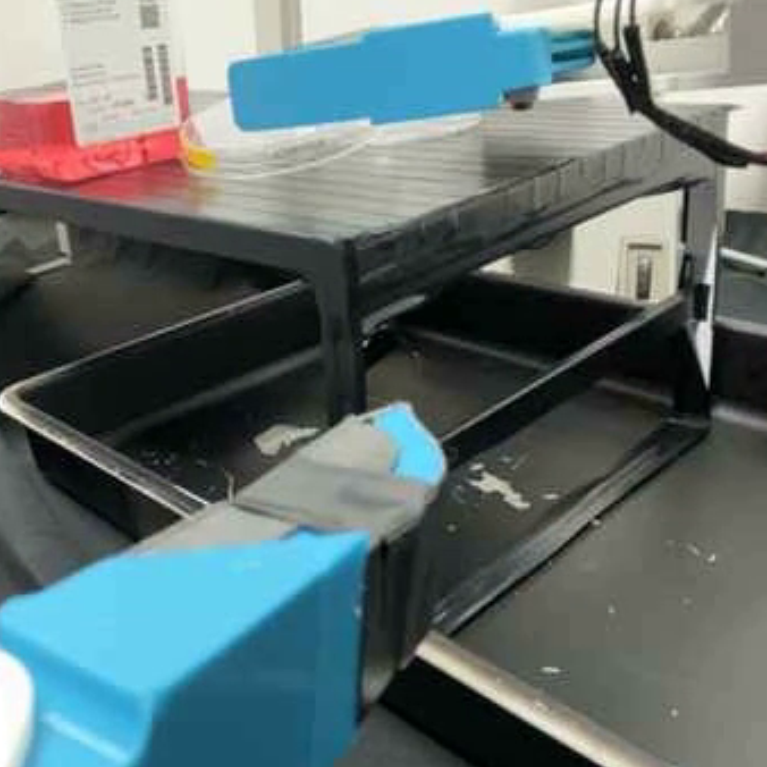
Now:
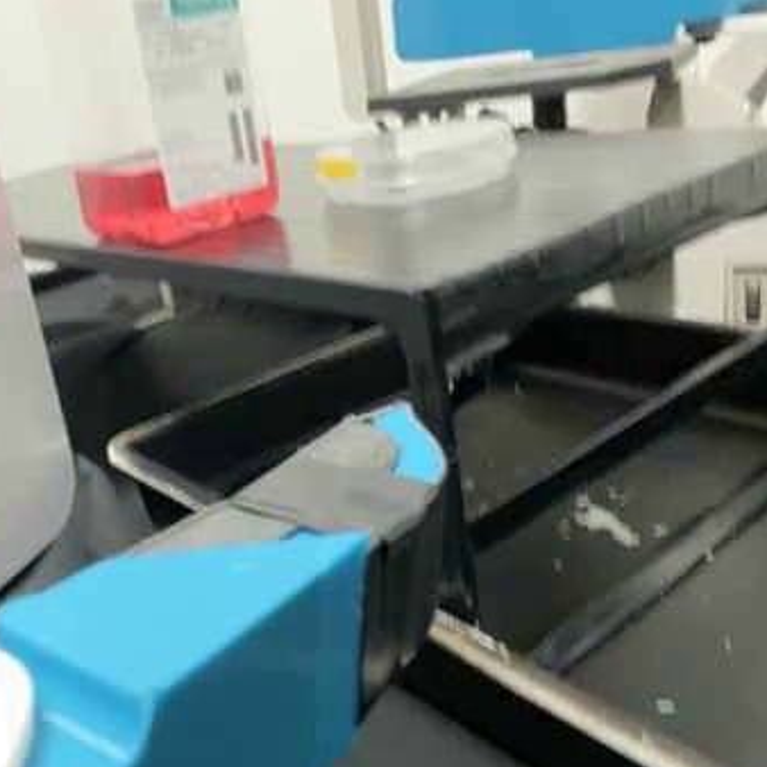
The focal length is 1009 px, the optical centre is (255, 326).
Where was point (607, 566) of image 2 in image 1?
[497, 529]
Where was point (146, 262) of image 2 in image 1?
[50, 198]
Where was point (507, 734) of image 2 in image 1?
[399, 696]
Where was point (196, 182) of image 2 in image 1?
[105, 118]
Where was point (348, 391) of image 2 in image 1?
[249, 347]
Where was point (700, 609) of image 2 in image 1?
[586, 574]
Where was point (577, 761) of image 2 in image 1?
[468, 724]
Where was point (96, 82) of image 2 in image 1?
[1, 2]
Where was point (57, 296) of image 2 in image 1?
out of view
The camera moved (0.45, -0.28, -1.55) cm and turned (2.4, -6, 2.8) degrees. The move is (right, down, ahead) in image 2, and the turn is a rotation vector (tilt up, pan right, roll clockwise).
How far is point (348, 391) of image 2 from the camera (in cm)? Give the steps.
In image 1: (249, 347)
Lens distortion: small
Without the rotation = (249, 347) rotated by (-2.4, 6, -2.8) degrees = (357, 387)
Disparity in x = 357 - 348 = 9 px, too small to triangulate
Depth: about 62.1 cm
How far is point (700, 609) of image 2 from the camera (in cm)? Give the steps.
In image 1: (586, 574)
Lens distortion: too large to triangulate
Depth: about 39.3 cm
